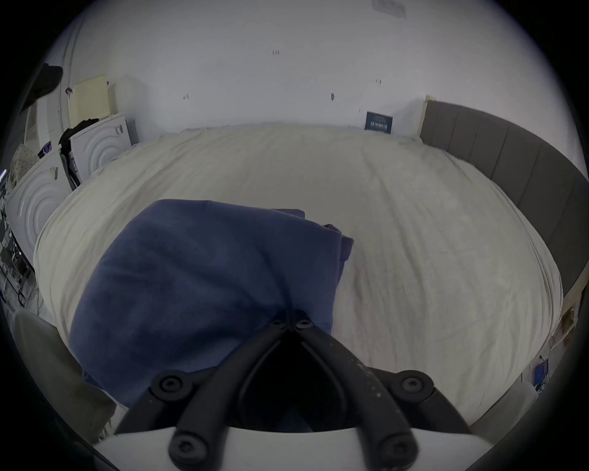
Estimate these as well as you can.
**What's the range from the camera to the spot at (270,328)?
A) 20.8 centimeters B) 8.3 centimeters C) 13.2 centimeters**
B)

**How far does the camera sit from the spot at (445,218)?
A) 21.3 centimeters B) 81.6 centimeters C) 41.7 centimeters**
A)

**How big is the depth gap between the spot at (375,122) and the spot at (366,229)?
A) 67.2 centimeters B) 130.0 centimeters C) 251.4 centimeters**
A)

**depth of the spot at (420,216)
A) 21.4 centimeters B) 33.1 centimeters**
A)

